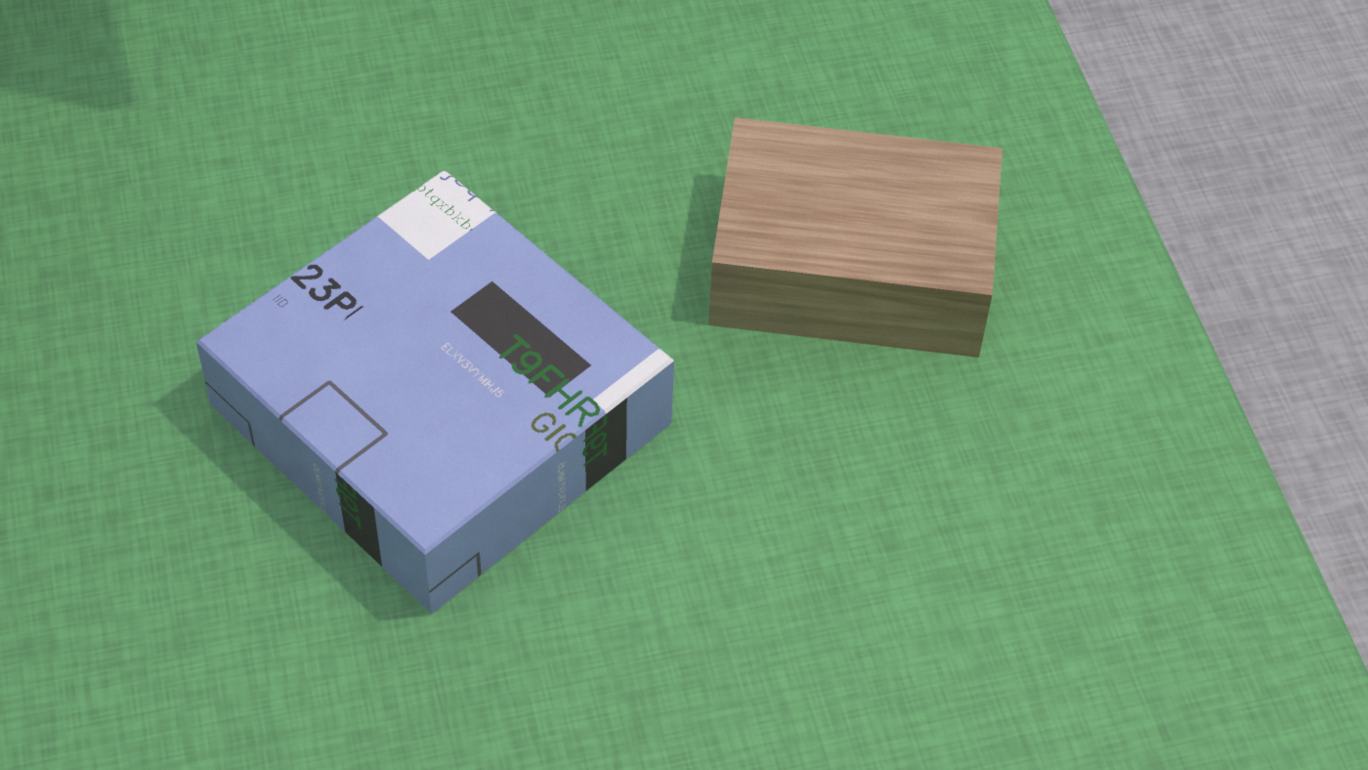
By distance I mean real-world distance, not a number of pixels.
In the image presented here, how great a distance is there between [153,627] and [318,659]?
0.135 feet

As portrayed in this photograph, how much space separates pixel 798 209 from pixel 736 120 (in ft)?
0.11

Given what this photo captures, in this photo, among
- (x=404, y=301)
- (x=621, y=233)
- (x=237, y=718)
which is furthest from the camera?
(x=621, y=233)

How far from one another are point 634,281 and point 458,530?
0.11 meters

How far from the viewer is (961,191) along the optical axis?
632 mm

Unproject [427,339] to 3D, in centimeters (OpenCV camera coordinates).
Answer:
(-6.4, -1.1, 59.7)

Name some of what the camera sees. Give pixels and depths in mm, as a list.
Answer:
- box [438,387]: 588 mm

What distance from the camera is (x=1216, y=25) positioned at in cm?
176.1

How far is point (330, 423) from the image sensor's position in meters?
0.58

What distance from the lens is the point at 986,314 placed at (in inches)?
24.36

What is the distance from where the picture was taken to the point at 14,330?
63.0 cm

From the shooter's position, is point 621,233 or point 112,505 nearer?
point 112,505

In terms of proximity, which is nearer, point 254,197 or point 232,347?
point 232,347

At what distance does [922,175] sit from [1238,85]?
1154mm

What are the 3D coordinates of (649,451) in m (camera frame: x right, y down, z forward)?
(-0.009, 0.017, 0.613)

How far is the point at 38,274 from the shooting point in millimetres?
642

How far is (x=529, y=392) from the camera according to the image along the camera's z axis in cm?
58.8

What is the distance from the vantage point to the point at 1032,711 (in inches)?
22.53
